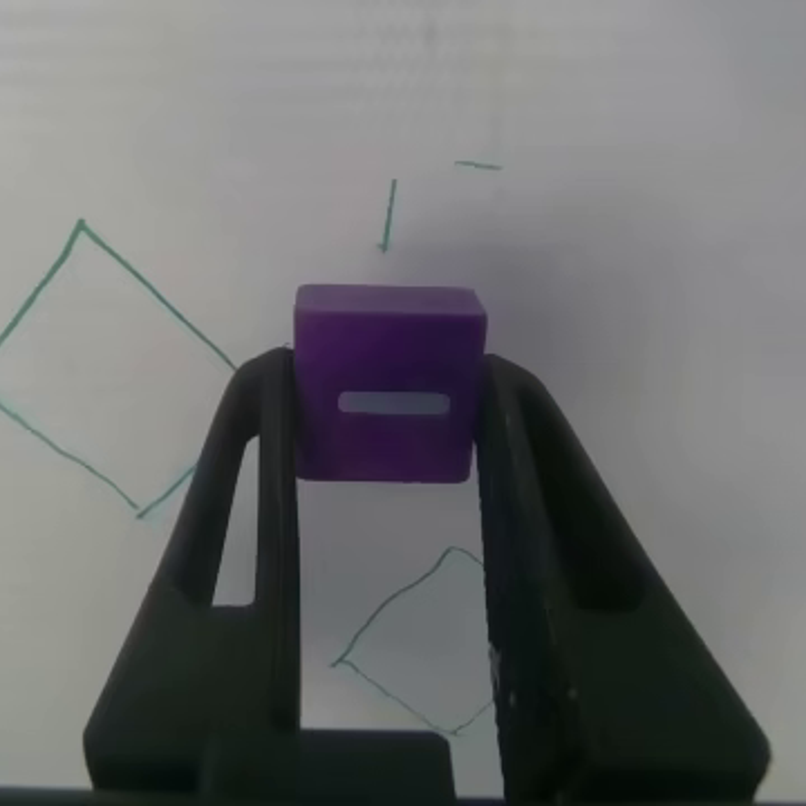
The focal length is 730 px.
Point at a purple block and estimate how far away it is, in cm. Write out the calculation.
Position in the image: (388, 345)
Opposite edges: (297, 381), (478, 385)
Size in the image = √((478 - 297)² + (385 - 381)²) = 181 px
Physical size ≈ 2.9 cm
Depth = focal length × physical size / size in the image = 730 × 2.9 / 181 = 11.7 cm
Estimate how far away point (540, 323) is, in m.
0.152
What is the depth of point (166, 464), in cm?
16.5
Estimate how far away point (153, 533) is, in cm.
17.4
